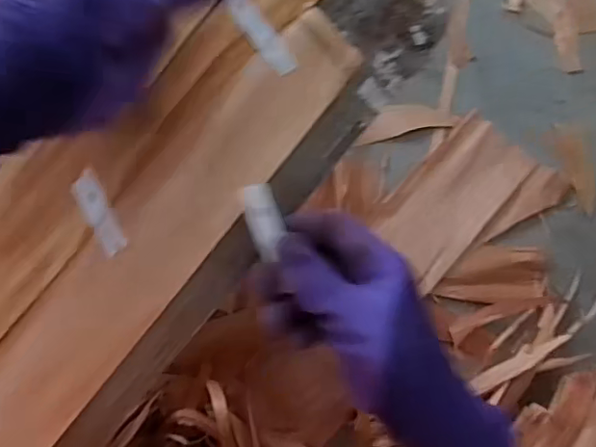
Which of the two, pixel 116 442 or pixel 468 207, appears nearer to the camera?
pixel 116 442

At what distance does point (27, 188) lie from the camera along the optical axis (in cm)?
30.9

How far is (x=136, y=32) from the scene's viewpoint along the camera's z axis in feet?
0.78

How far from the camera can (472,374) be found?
122.8 cm

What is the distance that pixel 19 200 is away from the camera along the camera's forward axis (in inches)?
12.11

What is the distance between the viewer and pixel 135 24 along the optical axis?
9.31 inches

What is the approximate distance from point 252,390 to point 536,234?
2.494 feet

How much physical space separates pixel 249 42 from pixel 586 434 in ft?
2.98

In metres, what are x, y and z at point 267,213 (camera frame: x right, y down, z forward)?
(-0.018, -0.006, 0.313)

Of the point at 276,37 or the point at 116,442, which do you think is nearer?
the point at 276,37

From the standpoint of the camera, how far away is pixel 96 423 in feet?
1.05

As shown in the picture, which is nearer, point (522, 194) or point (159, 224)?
point (159, 224)

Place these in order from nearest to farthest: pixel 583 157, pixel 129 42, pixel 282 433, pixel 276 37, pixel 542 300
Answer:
pixel 129 42 < pixel 276 37 < pixel 282 433 < pixel 542 300 < pixel 583 157

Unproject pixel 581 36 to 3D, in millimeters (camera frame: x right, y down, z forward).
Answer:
(708, -470, 1425)

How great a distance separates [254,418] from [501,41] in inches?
43.49

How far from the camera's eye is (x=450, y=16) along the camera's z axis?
129.8cm

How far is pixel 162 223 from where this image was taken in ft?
1.09

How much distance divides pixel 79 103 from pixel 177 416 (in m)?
0.94

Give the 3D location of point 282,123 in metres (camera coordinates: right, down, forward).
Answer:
(-0.010, -0.064, 0.355)

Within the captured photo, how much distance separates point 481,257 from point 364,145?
37.0 centimetres

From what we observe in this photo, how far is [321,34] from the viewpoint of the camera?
36.0 cm

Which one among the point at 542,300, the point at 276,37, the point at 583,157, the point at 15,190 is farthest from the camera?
the point at 583,157

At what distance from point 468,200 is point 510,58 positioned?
42.6 cm
